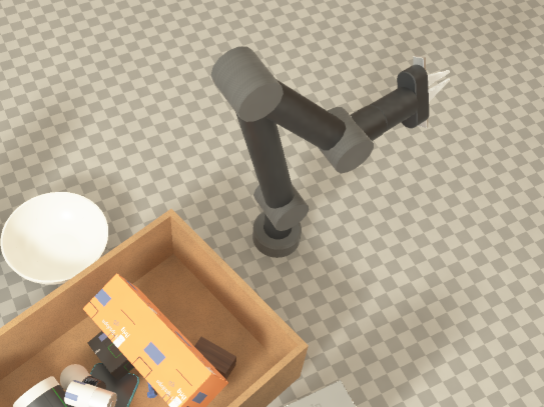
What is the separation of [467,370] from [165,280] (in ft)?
1.620

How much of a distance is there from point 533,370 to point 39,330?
0.753 meters

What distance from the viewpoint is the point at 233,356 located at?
1142 mm

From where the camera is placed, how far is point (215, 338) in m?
1.192

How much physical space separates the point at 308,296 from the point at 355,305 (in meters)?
0.077

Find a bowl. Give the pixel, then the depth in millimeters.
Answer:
(54,237), 1270 millimeters

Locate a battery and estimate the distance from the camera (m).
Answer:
(90, 398), 1.017 m

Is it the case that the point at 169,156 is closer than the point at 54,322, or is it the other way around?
the point at 54,322

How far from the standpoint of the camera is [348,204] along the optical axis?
4.430ft

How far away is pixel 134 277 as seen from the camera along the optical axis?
4.016 ft

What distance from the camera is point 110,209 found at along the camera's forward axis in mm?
1312

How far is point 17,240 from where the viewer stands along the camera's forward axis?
4.073 ft

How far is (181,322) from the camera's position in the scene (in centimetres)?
120.3

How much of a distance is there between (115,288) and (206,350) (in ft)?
0.555

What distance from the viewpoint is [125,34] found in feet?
5.057

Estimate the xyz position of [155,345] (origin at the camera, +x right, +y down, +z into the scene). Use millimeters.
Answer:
(-157, 192, 1038)

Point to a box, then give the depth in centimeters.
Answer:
(155, 347), 103.7 centimeters

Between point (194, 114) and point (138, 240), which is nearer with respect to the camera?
point (138, 240)

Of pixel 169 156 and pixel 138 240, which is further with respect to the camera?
pixel 169 156

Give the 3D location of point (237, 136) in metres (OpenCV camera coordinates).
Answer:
(-0.063, -0.124, 1.417)
